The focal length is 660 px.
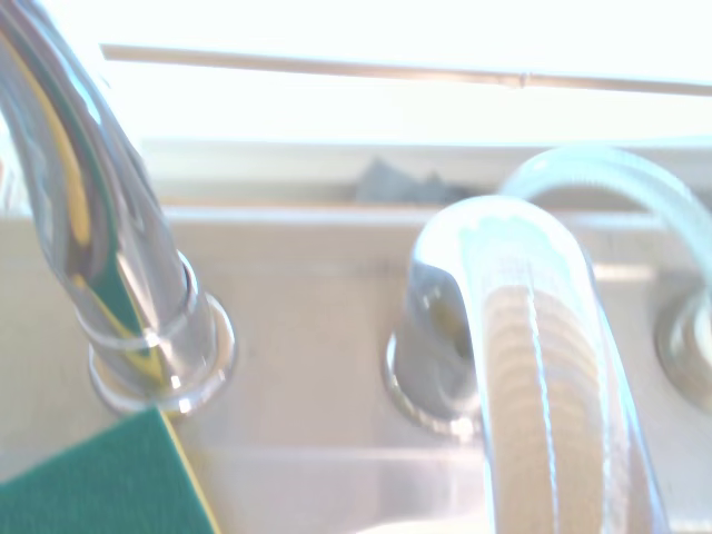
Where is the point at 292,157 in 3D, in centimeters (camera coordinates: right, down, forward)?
(-5.2, -8.1, 47.6)

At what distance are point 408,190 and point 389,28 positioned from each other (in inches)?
4.35

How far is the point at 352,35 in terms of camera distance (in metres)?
0.459

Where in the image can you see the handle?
(491, 346)

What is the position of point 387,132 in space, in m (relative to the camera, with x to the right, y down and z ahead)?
(0.016, -0.102, 0.491)

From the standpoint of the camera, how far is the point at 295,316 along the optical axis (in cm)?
36.6

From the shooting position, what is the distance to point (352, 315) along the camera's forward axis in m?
0.369

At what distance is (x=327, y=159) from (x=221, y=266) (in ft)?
0.457

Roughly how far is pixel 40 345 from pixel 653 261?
34.5 cm

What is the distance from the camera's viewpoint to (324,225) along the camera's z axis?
1.279 feet

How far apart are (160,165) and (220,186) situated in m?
0.045

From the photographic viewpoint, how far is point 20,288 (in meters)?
0.361

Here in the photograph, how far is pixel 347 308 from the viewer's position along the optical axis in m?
0.371

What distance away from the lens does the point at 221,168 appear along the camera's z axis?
0.472 meters

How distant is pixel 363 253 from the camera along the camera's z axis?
0.385 m
